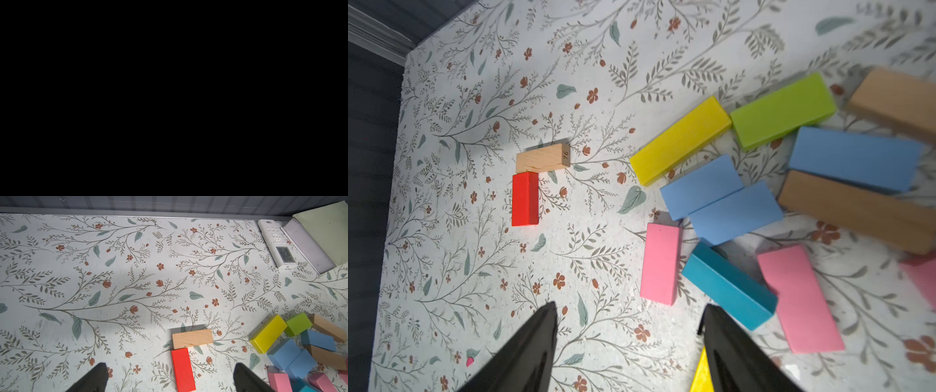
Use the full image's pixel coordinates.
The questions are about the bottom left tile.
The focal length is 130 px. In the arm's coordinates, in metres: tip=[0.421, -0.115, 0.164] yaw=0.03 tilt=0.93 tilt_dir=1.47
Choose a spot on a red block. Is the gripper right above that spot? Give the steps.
Red block: at (183, 370)
Going straight down, the gripper lands at: (155, 365)
Gap right in the image ≈ 0.044 m
Gap up in the image ≈ -0.008 m
Image right, in the arm's axes = (cos(yaw), sin(yaw)) = (cos(0.03), sin(0.03)) = (1.000, 0.030)
Image up, in the arm's axes = (-sin(yaw), cos(yaw)) = (-0.030, 1.000)
Move = gap right × image right + gap up × image up = 0.044 × (1.000, 0.030) + (-0.008) × (-0.030, 1.000) = (0.044, -0.007) m
New position = tip + move = (0.421, -0.115) + (0.044, -0.007) = (0.465, -0.122) m
Distance to move = √(0.044² + (-0.007)²) = 0.045 m
Lined up (within 0.02 m)? 0.045 ≥ 0.02, so no
